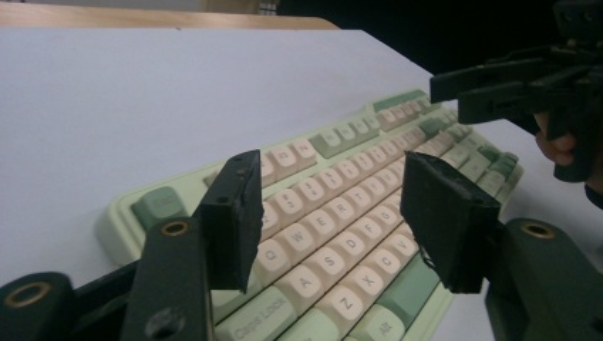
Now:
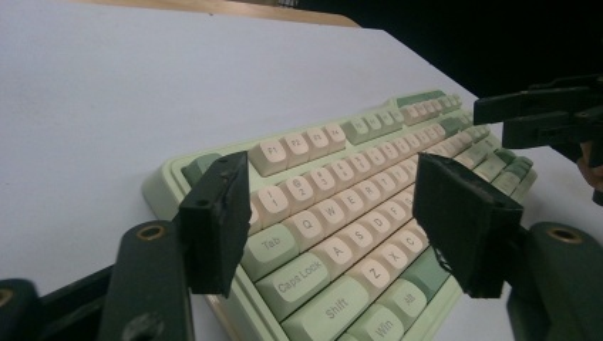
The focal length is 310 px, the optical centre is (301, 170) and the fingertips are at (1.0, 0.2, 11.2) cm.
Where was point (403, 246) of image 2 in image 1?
[378, 268]
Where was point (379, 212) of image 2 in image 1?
[351, 232]
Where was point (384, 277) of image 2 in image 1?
[357, 307]
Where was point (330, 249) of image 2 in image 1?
[296, 281]
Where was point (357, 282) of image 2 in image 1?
[326, 316]
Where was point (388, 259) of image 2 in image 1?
[362, 285]
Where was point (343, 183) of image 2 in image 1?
[312, 204]
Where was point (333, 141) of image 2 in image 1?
[301, 158]
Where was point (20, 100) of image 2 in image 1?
out of view
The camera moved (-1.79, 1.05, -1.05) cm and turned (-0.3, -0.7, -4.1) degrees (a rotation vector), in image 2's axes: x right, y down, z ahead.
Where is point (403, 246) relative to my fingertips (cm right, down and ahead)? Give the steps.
In image 1: (378, 268)
Lens distortion: small
With the camera's turn undone = (378, 268) rotated by (0.3, 0.7, 4.1) degrees = (375, 272)
Parallax in x = 375 - 403 = -28 px
Pixels from centre = 375 - 301 = 74 px
Depth = (focal length * move right - pixels from centre * move ahead) / parallax = (310 * (-1.79) - 74 * (-1.05)) / (-28) = (-554.9 - (-77.7)) / (-28) = -477.2 / (-28) = 17.0 cm
Right of the camera = (x - centre x) * depth / focal length = (403 - 301) * 17.0 / 310 = 5.6 cm
Down from the camera = (y - centre y) * depth / focal length = (246 - 170) * 17.0 / 310 = 4.2 cm
Offset = (right, down, depth) - fingertips = (5.6, 4.2, 17.0) - (1.0, 0.2, 11.2) = (4.6, 4.0, 5.8) cm
Would closing now pinch that exact spot? no
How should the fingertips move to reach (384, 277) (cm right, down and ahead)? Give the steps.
In image 1: (357, 307)
Lens distortion: small
With the camera's turn undone = (357, 307) rotated by (0.3, 0.7, 4.1) degrees = (351, 309)
Parallax in x = 351 - 384 = -33 px
Pixels from centre = 351 - 301 = 50 px
Depth = (focal length * move right - pixels from centre * move ahead) / parallax = (310 * (-1.79) - 50 * (-1.05)) / (-33) = (-554.9 - (-52.5)) / (-33) = -502.4 / (-33) = 15.2 cm
Right of the camera = (x - centre x) * depth / focal length = (384 - 301) * 15.2 / 310 = 4.1 cm
Down from the camera = (y - centre y) * depth / focal length = (277 - 170) * 15.2 / 310 = 5.2 cm
Offset = (right, down, depth) - fingertips = (4.1, 5.2, 15.2) - (1.0, 0.2, 11.2) = (3.1, 5.0, 4.0) cm
Would closing now pinch that exact spot? no
